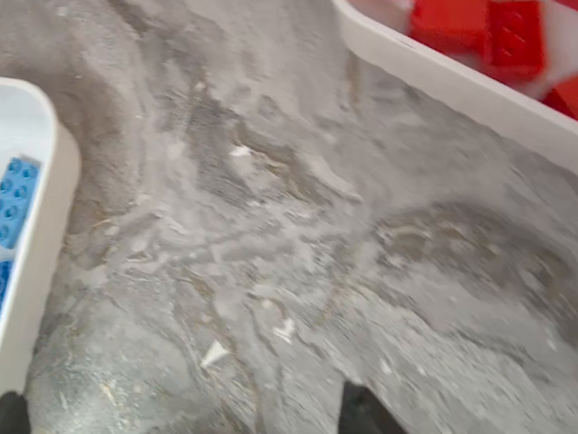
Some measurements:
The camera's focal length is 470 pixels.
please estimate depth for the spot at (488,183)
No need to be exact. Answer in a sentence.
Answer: Its depth is about 0.34 meters.
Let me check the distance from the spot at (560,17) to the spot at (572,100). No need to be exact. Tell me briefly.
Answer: About 0.08 meters apart.
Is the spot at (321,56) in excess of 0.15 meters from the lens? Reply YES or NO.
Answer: YES
